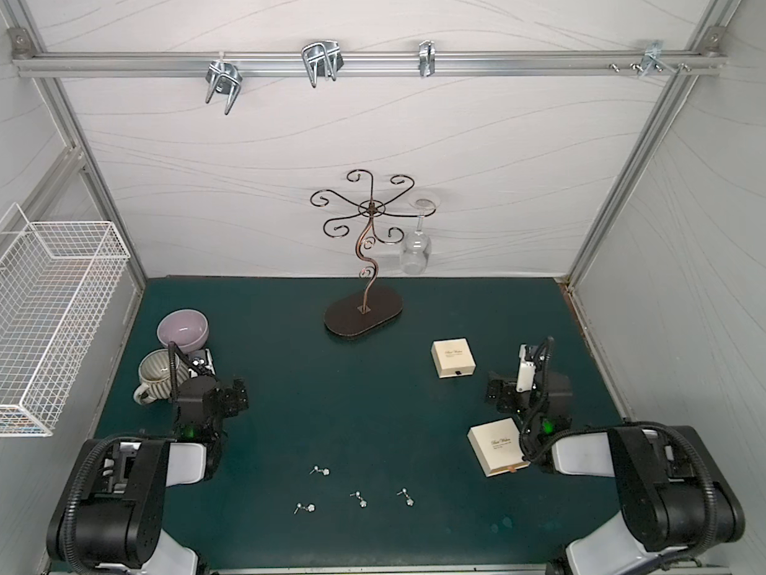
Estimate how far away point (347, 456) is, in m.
0.92
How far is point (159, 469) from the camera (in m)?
0.49
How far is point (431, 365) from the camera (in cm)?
108.2
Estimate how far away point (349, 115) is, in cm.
92.7
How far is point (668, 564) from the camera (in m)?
0.51
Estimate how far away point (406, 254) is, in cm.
101.0
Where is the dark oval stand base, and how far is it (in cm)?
(352, 314), 114.3 cm
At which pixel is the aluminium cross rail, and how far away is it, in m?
(355, 62), 0.809 m
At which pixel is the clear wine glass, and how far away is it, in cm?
(418, 247), 98.3 cm
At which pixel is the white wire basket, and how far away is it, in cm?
(59, 285), 78.3 cm
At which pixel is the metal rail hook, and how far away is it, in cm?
(426, 62), 80.2 cm
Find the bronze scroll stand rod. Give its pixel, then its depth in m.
(375, 274), 1.076 m
